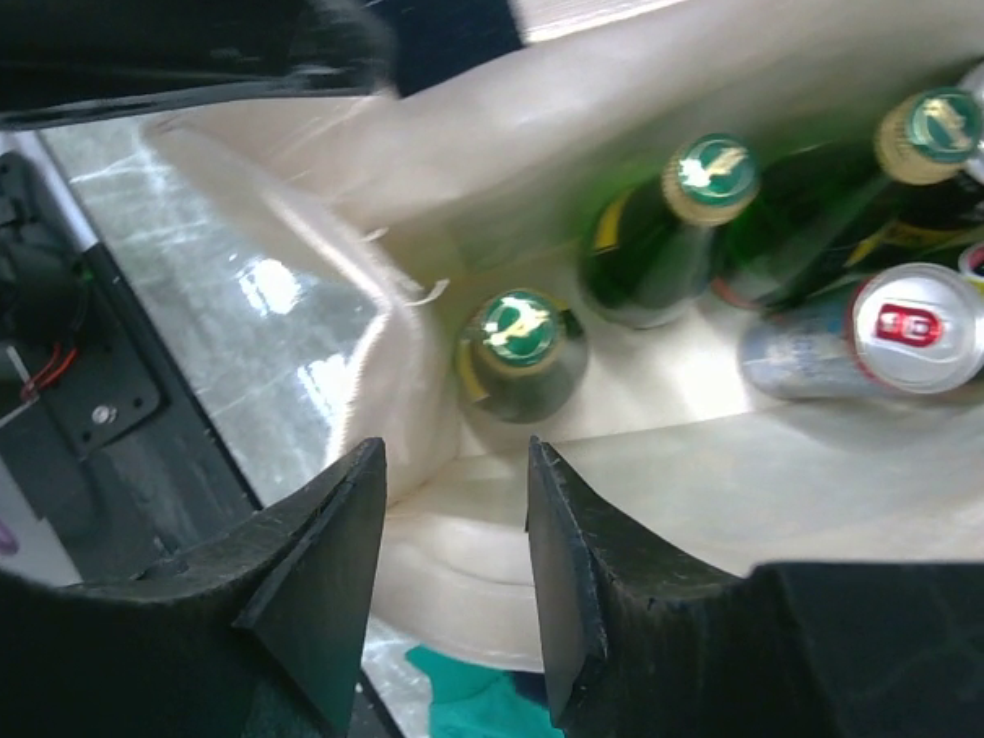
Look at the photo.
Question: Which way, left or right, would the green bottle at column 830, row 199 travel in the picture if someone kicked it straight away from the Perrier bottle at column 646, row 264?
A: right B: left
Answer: A

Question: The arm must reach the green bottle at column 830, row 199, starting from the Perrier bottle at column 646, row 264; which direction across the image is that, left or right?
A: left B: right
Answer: B

